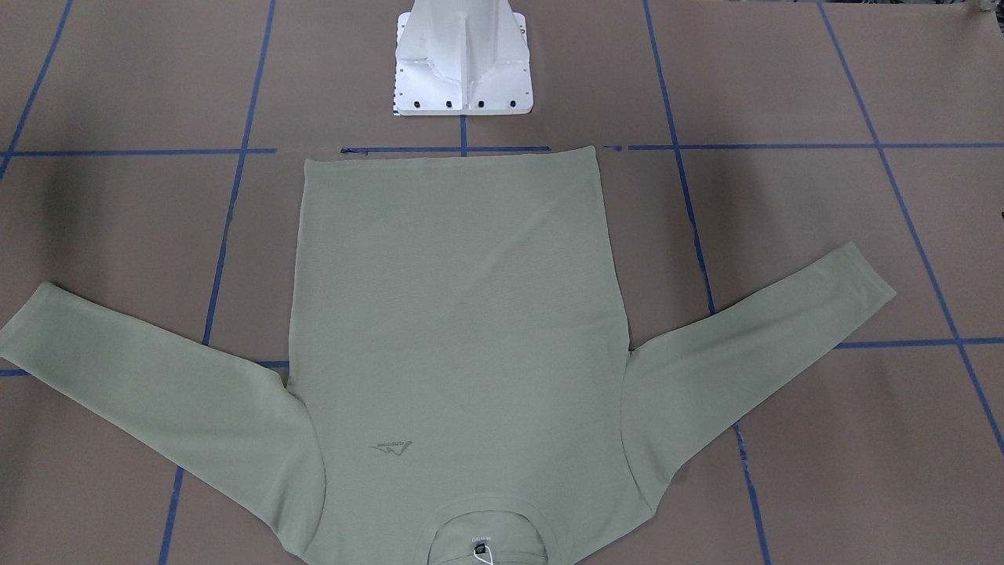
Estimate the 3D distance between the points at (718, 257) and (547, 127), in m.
0.39
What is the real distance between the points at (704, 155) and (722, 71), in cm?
23.1
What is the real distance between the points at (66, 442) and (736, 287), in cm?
103.6
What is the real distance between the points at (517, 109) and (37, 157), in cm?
85.2
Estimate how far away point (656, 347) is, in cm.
84.2
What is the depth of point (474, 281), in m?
0.88
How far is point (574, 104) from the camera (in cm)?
106.1
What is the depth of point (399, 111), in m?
1.02
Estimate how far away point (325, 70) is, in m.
1.07
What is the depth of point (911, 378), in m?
0.85
